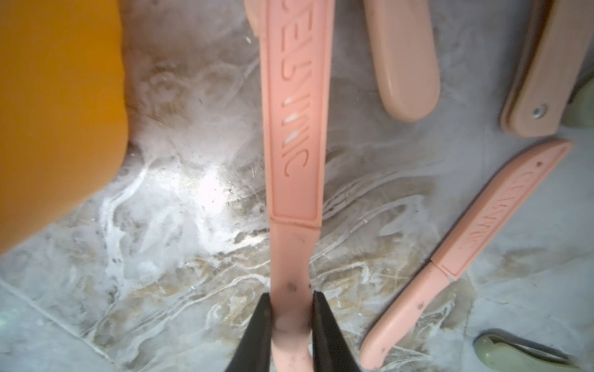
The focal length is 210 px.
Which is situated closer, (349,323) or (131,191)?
(131,191)

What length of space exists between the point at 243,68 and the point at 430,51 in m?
0.08

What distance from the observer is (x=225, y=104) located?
0.312ft

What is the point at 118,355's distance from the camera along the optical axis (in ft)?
0.50

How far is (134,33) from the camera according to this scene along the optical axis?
0.276 ft

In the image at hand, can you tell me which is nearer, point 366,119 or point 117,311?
point 366,119

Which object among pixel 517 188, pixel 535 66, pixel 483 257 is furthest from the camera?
pixel 483 257

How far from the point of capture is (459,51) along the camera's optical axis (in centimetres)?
9.1

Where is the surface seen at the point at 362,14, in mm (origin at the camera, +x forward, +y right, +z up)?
(86, 29, 65)

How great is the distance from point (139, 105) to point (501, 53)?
16.2 centimetres

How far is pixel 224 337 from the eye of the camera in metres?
0.15

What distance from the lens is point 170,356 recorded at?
154 millimetres

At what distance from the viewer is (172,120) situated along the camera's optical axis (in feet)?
0.32

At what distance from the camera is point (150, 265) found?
0.410ft

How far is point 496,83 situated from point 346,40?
73 millimetres

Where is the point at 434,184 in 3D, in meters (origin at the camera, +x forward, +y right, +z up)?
(0.112, 0.076, 0.000)

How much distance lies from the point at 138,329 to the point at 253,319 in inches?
4.83

